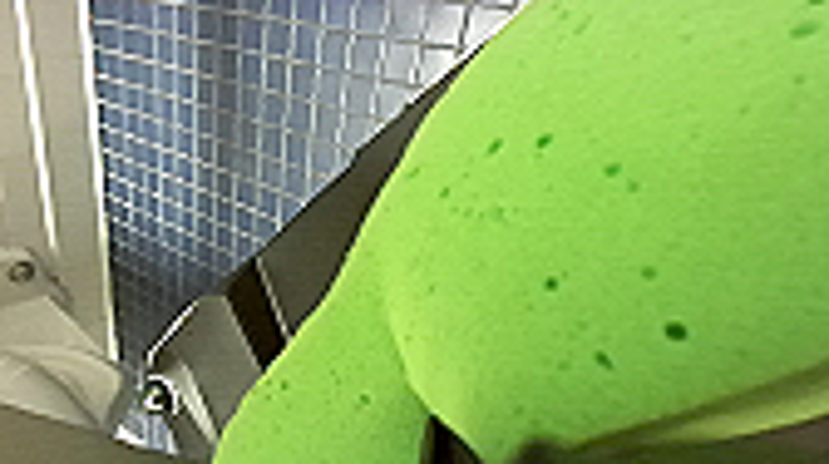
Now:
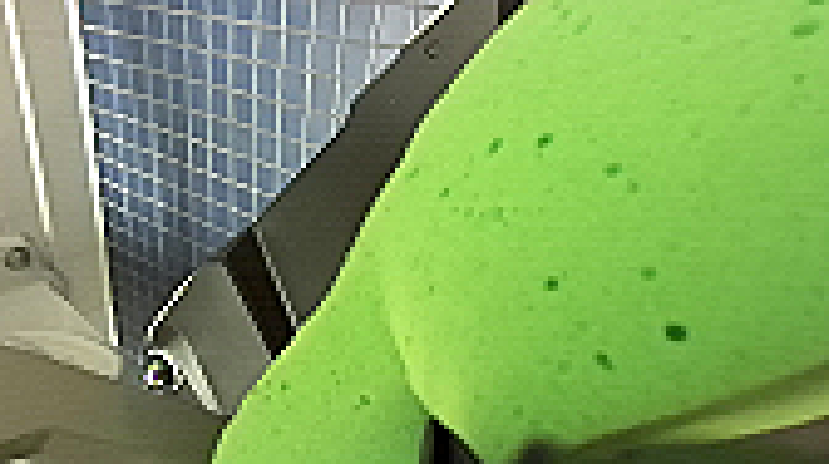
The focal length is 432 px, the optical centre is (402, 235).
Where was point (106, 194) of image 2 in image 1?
[110, 209]
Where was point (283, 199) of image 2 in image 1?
[289, 229]
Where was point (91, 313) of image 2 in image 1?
[91, 327]
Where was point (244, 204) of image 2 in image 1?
[244, 224]
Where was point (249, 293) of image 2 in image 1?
[249, 324]
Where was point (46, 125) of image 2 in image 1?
[56, 142]
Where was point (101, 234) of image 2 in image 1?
[105, 248]
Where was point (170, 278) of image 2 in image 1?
[171, 296]
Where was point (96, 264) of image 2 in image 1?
[98, 277]
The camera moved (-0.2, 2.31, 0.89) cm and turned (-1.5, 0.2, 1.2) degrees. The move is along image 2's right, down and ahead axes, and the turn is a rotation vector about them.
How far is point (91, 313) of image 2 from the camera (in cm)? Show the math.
Same point in image 1: (91, 327)
Lens distortion: small
With the camera's turn undone = (91, 327) rotated by (1.5, -0.2, -1.2) degrees = (92, 322)
Shift in y = 322 - 313 = 9 px, too small to triangulate
Estimated depth ≈ 107.0 cm
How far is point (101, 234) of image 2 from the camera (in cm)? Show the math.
Same point in image 1: (105, 248)
Lens distortion: small
With the camera's turn undone = (105, 248) rotated by (1.5, -0.2, -1.2) degrees = (103, 243)
Shift in y = 243 - 234 = 9 px, too small to triangulate
Estimated depth ≈ 103.1 cm
